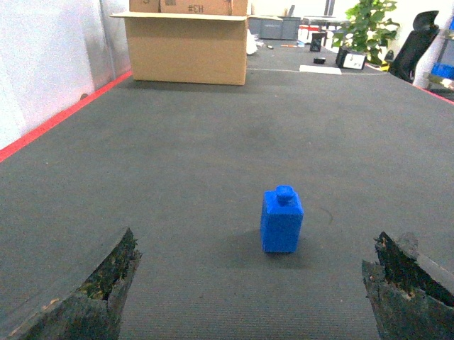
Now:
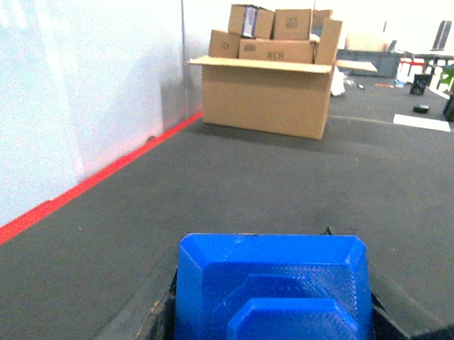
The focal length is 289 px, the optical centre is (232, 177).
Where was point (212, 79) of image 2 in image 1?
[137, 34]
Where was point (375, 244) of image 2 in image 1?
[297, 141]
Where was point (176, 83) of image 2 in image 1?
[100, 41]
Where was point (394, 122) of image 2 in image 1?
[300, 70]
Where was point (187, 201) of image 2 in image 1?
[141, 134]
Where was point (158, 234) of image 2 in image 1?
[125, 156]
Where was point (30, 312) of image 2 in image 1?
[33, 215]
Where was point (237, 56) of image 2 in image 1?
[159, 10]
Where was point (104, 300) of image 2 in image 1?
[97, 198]
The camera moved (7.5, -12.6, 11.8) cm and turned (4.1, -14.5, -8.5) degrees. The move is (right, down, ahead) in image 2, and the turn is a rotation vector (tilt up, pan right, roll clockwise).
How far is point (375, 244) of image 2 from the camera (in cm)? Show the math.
In image 1: (297, 141)
Lens distortion: small
With the camera's turn undone = (297, 141) rotated by (-4.1, 14.5, 8.5) degrees = (383, 176)
Parallax in y = 176 - 244 = -68 px
Pixels from centre = 176 - 177 = -1 px
Depth = (focal length * move down - pixels from centre * move ahead) / parallax = (289 * (-12.6) - (-1) * 11.8) / (-68) = (-3641.4 - (-11.8)) / (-68) = -3629.6 / (-68) = 53.4 cm
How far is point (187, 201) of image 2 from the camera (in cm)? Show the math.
In image 1: (141, 134)
Lens distortion: small
With the camera's turn undone = (141, 134) rotated by (-4.1, 14.5, 8.5) degrees = (223, 149)
Parallax in y = 149 - 201 = -52 px
Pixels from centre = 149 - 177 = -28 px
Depth = (focal length * move down - pixels from centre * move ahead) / parallax = (289 * (-12.6) - (-28) * 11.8) / (-52) = (-3641.4 - (-330.4)) / (-52) = -3311 / (-52) = 63.7 cm
